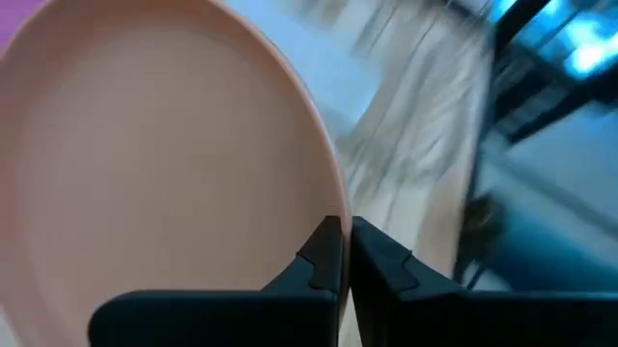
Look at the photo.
Give the 3D distance separating the surface at column 419, row 270 and the orange-tan plate near column 165, row 173. Tell me briefly.
Answer: About 11.8cm.
Checking: how far is the orange-tan plate near column 165, row 173 from my camera right now? Tell me briefly.
Answer: About 14.1cm from the camera.
Is the surface at column 325, row 229 nearer to the camera than the surface at column 32, row 36, or the other way round? Tell me briefly.
Answer: The surface at column 325, row 229, by the look of it.
